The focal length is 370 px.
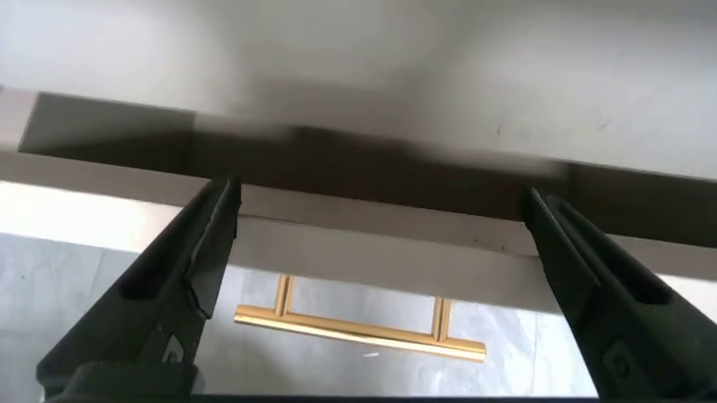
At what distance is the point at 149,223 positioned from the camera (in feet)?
0.419

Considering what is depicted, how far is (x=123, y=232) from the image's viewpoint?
0.423 feet

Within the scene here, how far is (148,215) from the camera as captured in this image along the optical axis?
12.7 cm

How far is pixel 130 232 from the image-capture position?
0.129 m
